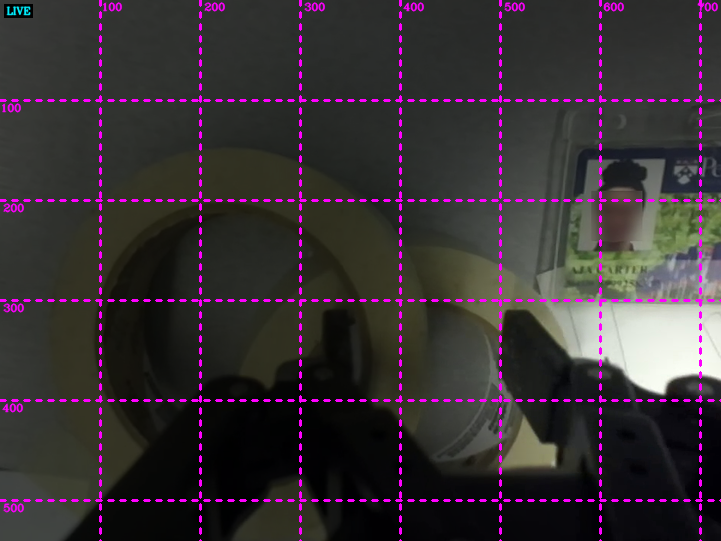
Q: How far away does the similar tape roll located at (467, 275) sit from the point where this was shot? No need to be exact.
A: Roughly 17 centimetres from the viewpoint.
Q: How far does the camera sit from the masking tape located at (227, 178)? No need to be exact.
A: 14 centimetres, roughly.
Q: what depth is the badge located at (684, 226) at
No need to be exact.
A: 20 centimetres or so.
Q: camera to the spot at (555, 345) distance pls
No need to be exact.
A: It's roughly 14 centimetres from the lens.
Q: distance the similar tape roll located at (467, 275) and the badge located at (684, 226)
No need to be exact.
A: They're about 9 centimetres apart.
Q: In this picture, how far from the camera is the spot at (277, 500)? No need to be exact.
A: The camera is 17 centimetres from the spot at (277, 500).
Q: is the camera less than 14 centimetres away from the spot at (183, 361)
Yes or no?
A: No.
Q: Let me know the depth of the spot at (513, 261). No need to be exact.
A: About 21 centimetres.
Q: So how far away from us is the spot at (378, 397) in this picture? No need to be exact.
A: Close to 15 centimetres.
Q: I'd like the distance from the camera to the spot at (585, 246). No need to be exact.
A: It's 20 centimetres away.
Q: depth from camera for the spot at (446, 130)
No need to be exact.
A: The spot at (446, 130) sits about 19 centimetres away.
